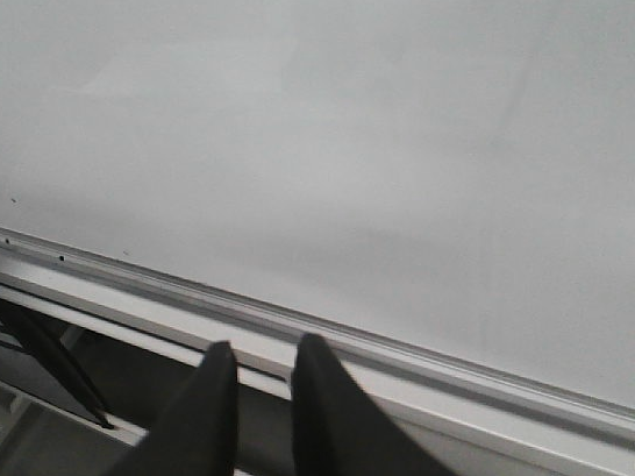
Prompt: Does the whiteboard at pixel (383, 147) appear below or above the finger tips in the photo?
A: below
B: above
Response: B: above

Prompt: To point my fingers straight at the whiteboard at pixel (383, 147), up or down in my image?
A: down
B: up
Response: B: up

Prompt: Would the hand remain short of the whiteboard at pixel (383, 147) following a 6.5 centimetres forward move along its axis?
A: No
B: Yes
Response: B: Yes

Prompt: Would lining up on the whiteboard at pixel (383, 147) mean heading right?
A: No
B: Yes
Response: B: Yes

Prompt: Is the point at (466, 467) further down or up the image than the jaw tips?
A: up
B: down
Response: B: down

